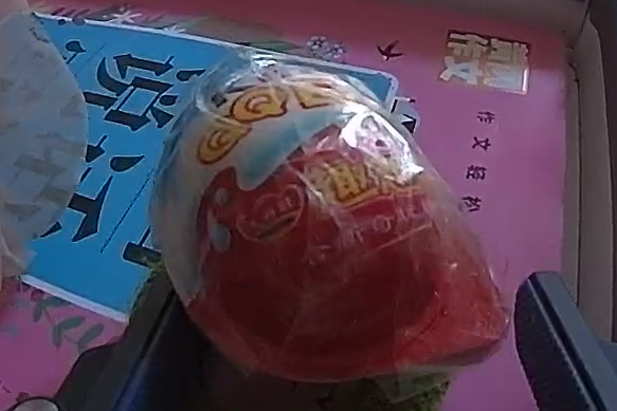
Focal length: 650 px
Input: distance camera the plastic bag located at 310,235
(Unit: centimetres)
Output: Its depth is about 9.2 cm.
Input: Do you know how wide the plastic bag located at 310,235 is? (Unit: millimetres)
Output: About 45 mm, judging by the image.
